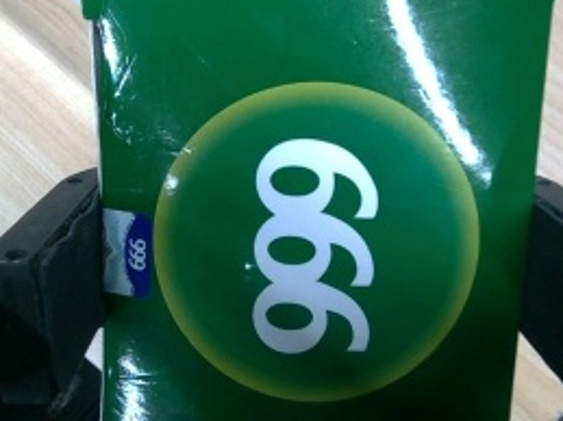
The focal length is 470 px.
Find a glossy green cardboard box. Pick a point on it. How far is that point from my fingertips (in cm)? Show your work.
Where the fingertips would meet: at (295, 187), depth ≈ 11.2 cm
Glossy green cardboard box: at (320, 109), depth ≈ 7.5 cm
Ahead = object depth − fingertip depth = 7.5 − 11.2 = -3.7 cm
Right of the fingertips ≈ 0.1 cm
Down from the fingertips ≈ -1.5 cm
Straight-line distance = √(ahead² + right² + down²) = √((-3.7)² + 0.1² + (-1.5)²) = 4.0 cm
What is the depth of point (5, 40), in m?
0.231
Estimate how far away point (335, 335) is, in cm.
8.1
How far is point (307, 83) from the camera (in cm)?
7.5
